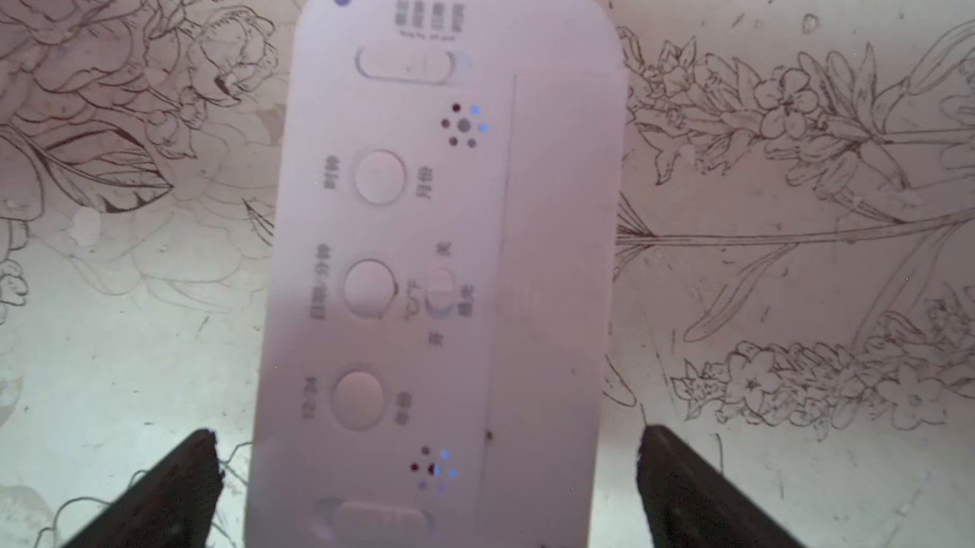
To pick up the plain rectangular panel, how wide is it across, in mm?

About 24 millimetres

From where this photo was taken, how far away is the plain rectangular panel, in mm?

About 96 millimetres

